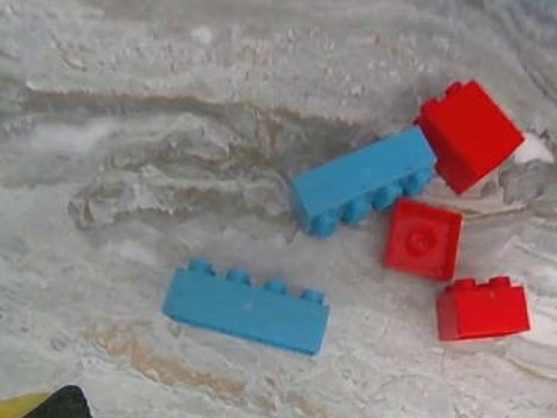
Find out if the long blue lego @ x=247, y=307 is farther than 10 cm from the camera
yes

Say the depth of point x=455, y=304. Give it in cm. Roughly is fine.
24 cm

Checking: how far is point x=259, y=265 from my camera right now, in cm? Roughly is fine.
28 cm

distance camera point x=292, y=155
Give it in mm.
291 mm

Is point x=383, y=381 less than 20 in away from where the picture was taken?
yes

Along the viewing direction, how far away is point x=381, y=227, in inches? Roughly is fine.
11 in

